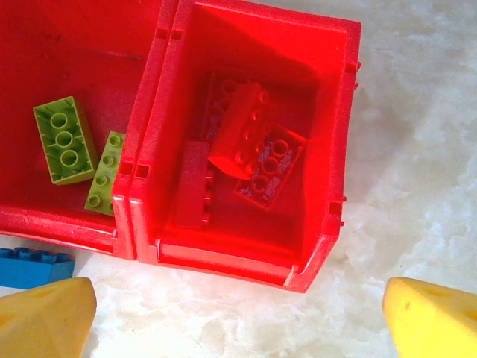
> Which is nearer to bumping into the top border of the picture: the blue lego seen at (x=25, y=268) or the lime green lego seen at (x=63, y=128)?
The lime green lego.
> After mirroring the image left-to-right, which would appear higher, the blue lego seen at (x=25, y=268) or the lime green lego seen at (x=63, y=128)?
The lime green lego.
> Suppose the camera were aimed squarely at the red studded plastic brick seen at (x=237, y=147). Which way, left or right, should it pan to center the blue lego seen at (x=25, y=268)?
Left.
> For a person facing the camera, which one is on their left, the lime green lego seen at (x=63, y=128) or the red studded plastic brick seen at (x=237, y=147)?
The red studded plastic brick.
